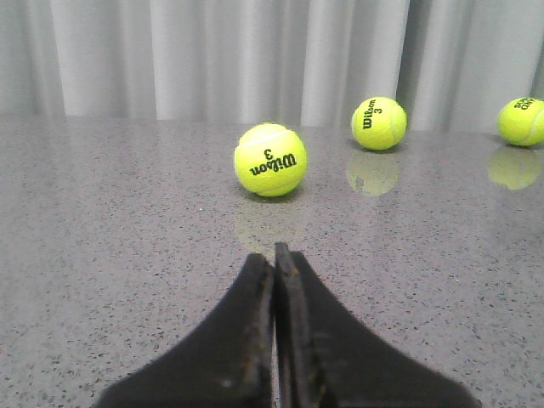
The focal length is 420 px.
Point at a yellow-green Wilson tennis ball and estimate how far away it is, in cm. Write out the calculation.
Pixel: (520, 119)
Endpoints: (520, 98), (520, 145)
Apparent span = 145 − 98 = 47 px
Real span ≈ 6.2 cm
Distance from the camera = focal length × real span / apparent span = 420 × 6.2 / 47 = 55.4 cm
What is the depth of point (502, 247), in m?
0.310
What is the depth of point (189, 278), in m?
0.257
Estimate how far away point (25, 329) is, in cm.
21.3
